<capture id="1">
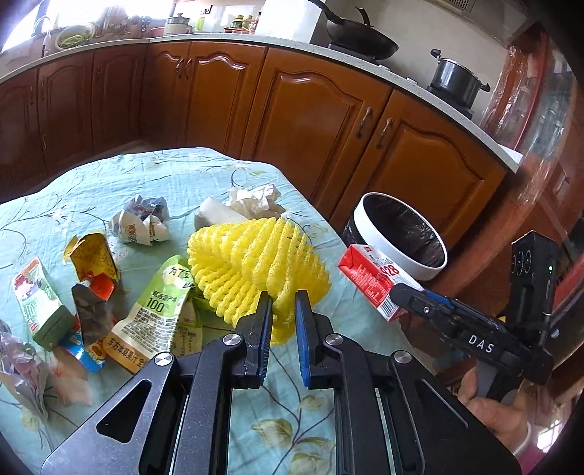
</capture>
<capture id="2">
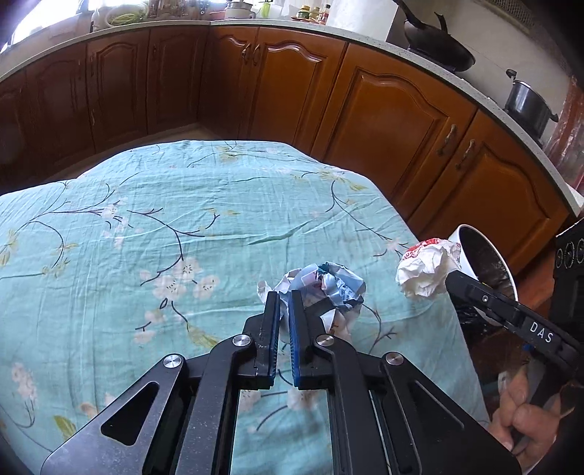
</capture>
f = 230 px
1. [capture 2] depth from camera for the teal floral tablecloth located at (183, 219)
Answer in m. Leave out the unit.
0.218
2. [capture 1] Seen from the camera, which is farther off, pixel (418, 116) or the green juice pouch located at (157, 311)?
pixel (418, 116)
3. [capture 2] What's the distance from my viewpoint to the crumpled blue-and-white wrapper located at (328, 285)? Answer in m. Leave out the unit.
0.135
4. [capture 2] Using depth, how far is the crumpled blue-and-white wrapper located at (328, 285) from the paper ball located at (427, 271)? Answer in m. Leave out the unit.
0.085
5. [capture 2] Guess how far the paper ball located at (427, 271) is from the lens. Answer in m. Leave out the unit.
0.147
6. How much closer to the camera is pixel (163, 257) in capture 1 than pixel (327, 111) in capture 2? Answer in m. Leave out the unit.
0.487
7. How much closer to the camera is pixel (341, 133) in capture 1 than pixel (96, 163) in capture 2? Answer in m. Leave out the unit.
0.267
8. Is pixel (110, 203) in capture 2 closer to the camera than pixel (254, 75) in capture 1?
yes
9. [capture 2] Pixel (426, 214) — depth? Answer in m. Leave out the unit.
0.632
